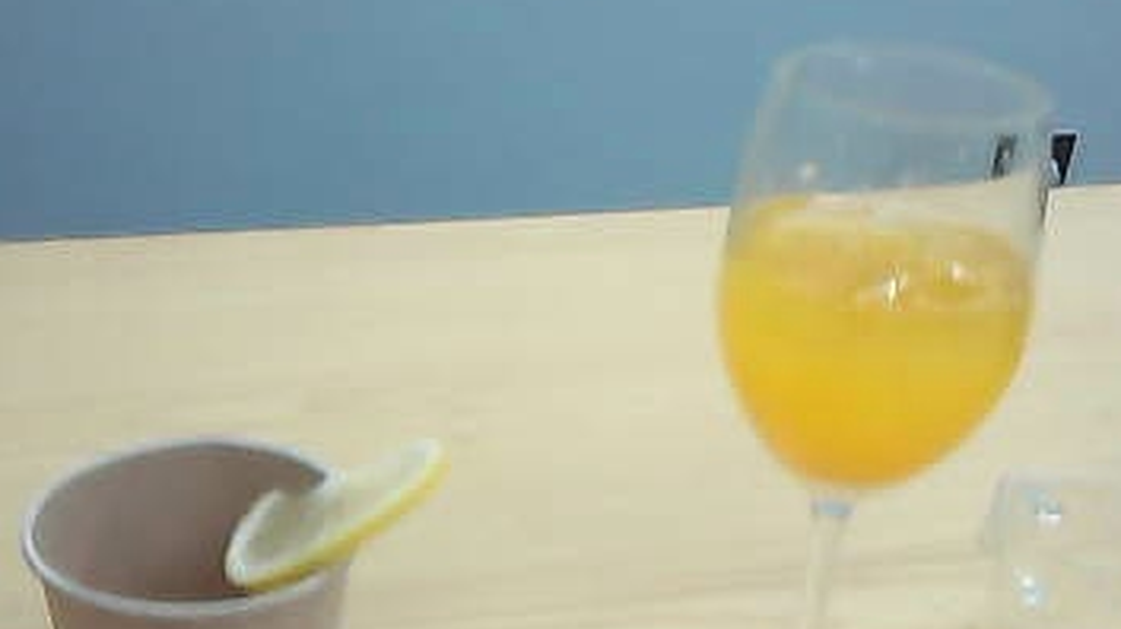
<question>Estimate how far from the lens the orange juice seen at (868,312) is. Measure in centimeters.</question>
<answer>32.5 cm from the camera.</answer>
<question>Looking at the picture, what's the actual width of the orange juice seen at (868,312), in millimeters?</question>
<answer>Something like 71 mm.</answer>
